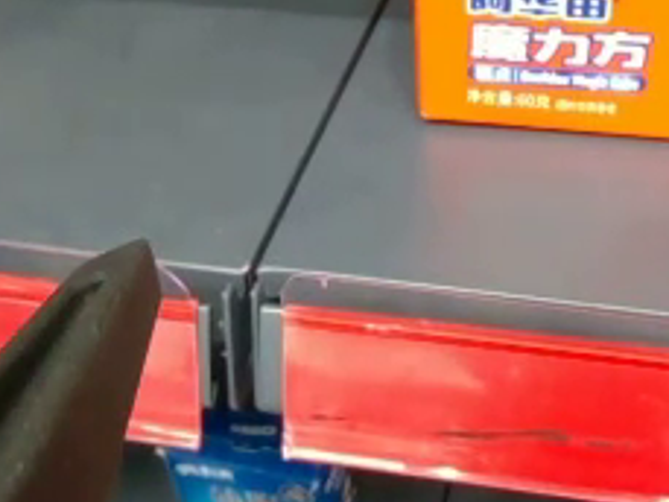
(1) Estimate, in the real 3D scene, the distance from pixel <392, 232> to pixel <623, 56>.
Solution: ~8.3 centimeters
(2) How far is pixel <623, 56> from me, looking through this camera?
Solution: I'd say 26.5 centimeters.
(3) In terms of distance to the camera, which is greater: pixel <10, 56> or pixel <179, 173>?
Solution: Pixel <10, 56>.
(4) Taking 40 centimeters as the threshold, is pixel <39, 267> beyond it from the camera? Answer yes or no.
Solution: No.
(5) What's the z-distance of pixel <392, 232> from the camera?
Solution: About 25.7 centimeters from the camera.
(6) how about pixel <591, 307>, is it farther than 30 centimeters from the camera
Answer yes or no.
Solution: No.
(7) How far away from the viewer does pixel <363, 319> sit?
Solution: Somewhere near 23.9 centimeters.
